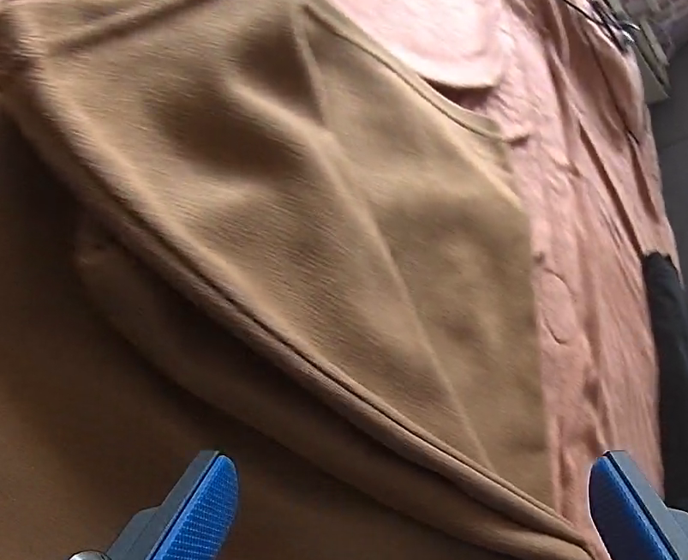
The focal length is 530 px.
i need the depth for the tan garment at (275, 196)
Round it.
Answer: 6 inches
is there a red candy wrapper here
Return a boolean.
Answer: false
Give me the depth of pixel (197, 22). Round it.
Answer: 6 inches
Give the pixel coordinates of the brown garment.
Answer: (319, 161)
